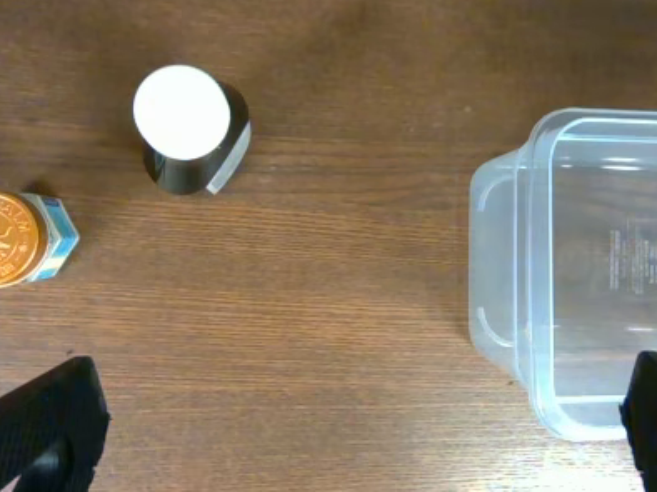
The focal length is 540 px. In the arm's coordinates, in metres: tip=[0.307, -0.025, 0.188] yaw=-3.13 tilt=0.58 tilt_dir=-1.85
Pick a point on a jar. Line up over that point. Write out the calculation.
Jar: pixel (7, 235)
Where the gripper would land: (298, 290)
Gap right in the picture ≈ -0.122 m
Gap up in the picture ≈ 0.026 m
Picture right, in the arm's axes = (cos(yaw), sin(yaw)) = (cos(-3.13), sin(-3.13)) = (-1.000, -0.012)
Picture up, in the arm's axes = (-sin(yaw), cos(yaw)) = (0.012, -1.000)
Move = gap right × picture right + gap up × picture up = -0.122 × (-1.000, -0.012) + 0.026 × (0.012, -1.000) = (0.122, -0.025) m
Target = tip + move = (0.307, -0.025) + (0.122, -0.025) = (0.429, -0.050) m
Length of the move = √(0.122² + (-0.025)²) = 0.125 m
Lined up before the move (within 0.02 m)? 0.125 ≥ 0.02, so no
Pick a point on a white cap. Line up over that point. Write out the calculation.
White cap: pixel (180, 109)
Where the gripper would land: (298, 290)
Gap right in the picture ≈ -0.047 m
Gap up in the picture ≈ 0.069 m
Picture right, in the arm's axes = (cos(yaw), sin(yaw)) = (cos(-3.13), sin(-3.13)) = (-1.000, -0.012)
Picture up, in the arm's axes = (-sin(yaw), cos(yaw)) = (0.012, -1.000)
Move = gap right × picture right + gap up × picture up = -0.047 × (-1.000, -0.012) + 0.069 × (0.012, -1.000) = (0.048, -0.068) m
Target = tip + move = (0.307, -0.025) + (0.048, -0.068) = (0.355, -0.093) m
Length of the move = √(0.048² + (-0.068)²) = 0.083 m
Lined up before the move (within 0.02 m)? 0.083 ≥ 0.02, so no
